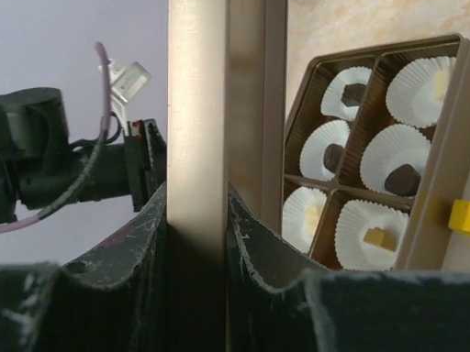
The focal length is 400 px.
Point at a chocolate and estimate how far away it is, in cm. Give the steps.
Position in the image: (402, 181)
Opposite edges: (396, 195), (411, 166)
Apparent size = √((411 − 396)² + (195 − 166)²) = 33 px
True size ≈ 3.1 cm
Depth = focal length × true size / apparent size = 400 × 3.1 / 33 = 37.6 cm
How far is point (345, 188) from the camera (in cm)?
40.0
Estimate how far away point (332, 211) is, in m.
0.409
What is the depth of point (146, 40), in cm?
85.6
